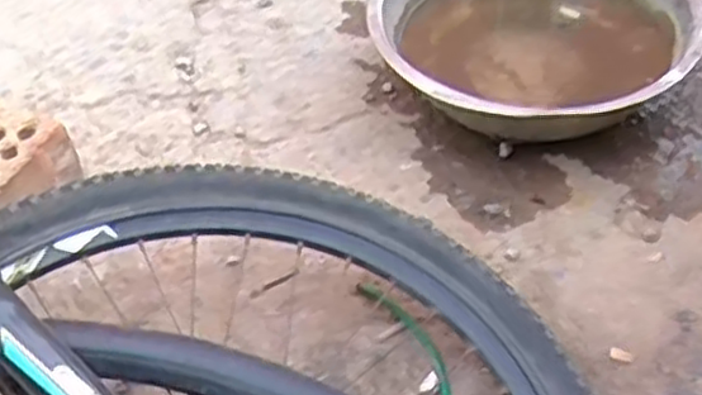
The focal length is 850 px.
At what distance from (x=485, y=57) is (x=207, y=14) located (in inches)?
15.99

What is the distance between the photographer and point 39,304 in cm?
89.5

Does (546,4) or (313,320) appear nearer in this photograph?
(313,320)

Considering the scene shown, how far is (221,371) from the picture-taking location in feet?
2.086

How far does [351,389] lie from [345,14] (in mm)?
583

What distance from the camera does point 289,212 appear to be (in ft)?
2.509

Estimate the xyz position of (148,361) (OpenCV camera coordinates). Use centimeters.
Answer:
(-14.7, 12.1, 63.2)

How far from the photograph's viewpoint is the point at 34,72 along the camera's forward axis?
3.828ft

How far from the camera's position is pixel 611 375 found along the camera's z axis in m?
0.773

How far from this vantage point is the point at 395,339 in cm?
82.4

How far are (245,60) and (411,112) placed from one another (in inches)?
9.57

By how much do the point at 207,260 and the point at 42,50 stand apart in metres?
0.470

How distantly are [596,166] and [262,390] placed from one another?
508 mm

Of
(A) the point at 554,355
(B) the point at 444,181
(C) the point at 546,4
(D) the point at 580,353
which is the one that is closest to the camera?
(A) the point at 554,355

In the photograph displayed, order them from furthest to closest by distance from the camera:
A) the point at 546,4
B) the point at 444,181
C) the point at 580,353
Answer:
the point at 546,4
the point at 444,181
the point at 580,353

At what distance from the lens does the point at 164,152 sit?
1042mm

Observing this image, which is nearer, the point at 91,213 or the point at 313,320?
the point at 91,213

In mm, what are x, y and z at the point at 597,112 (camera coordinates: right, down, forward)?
(261, -90, 892)

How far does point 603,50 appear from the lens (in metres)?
1.032

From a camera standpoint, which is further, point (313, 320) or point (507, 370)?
point (313, 320)

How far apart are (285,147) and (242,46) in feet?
0.646

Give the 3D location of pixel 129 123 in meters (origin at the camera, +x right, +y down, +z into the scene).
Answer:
(-0.270, -0.090, 1.084)

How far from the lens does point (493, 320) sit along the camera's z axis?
2.406ft
